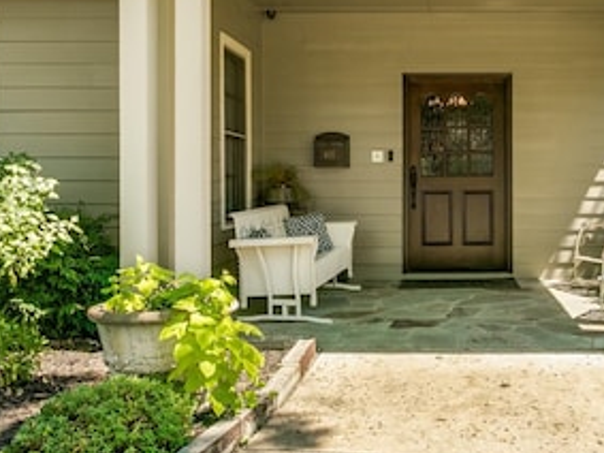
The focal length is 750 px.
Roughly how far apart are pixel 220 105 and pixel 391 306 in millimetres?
2106

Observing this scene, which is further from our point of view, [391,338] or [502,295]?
[502,295]

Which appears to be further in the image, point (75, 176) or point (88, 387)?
point (75, 176)

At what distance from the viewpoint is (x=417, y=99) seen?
757cm

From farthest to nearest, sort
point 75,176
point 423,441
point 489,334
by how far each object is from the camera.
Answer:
point 75,176
point 489,334
point 423,441

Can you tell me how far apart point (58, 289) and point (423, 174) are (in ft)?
12.3

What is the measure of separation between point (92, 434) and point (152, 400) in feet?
0.93

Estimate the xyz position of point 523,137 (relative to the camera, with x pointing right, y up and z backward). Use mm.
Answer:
(2212, 882, -7199)

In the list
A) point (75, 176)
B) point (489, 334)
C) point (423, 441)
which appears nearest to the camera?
point (423, 441)

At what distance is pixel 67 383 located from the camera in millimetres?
4262

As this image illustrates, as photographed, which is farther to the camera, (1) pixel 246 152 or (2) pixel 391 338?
(1) pixel 246 152

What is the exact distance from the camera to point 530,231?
7.23 meters

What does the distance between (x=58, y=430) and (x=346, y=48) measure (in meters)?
5.22

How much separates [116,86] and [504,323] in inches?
131

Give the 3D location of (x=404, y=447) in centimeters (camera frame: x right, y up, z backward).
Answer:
(44, -94, -320)

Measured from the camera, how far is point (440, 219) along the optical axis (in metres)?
7.59

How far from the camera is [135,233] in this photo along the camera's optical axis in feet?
16.2

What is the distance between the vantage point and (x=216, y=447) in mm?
3165

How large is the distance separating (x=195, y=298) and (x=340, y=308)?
2688 millimetres

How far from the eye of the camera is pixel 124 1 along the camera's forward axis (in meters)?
4.88

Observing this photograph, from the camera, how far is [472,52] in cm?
723

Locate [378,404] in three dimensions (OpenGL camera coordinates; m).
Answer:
(0.39, -0.87, -3.73)

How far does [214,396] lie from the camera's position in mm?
3283
